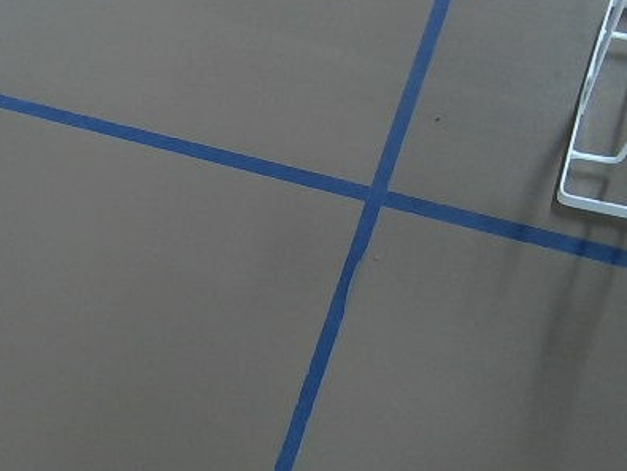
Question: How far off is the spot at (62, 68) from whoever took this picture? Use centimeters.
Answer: ~51.9 cm

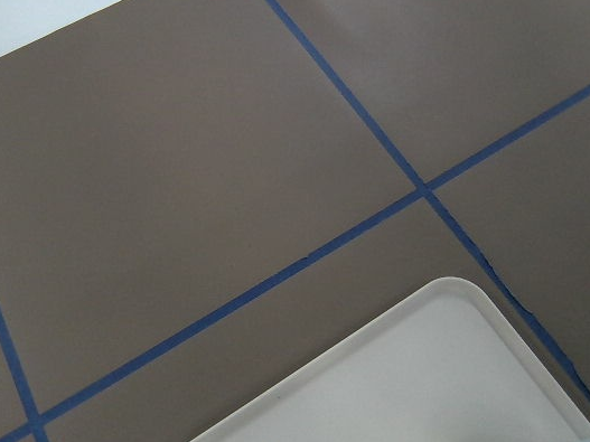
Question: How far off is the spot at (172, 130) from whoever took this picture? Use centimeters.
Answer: ~54.3 cm

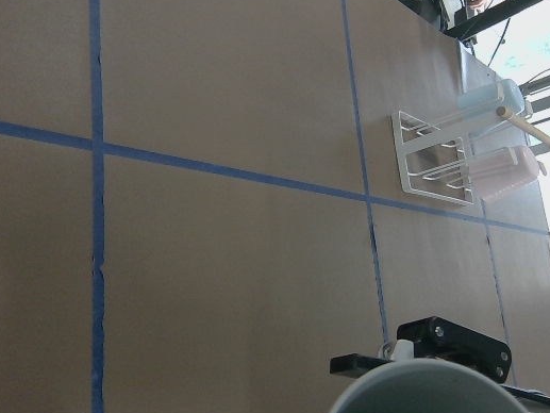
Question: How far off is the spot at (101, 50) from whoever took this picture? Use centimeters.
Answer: ~44.3 cm

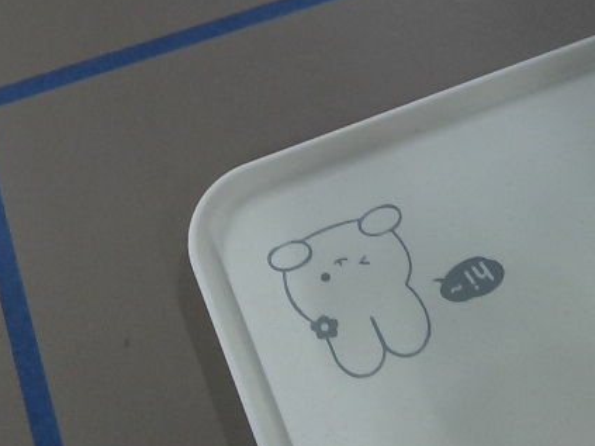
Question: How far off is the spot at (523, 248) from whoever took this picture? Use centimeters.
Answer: ~27.4 cm

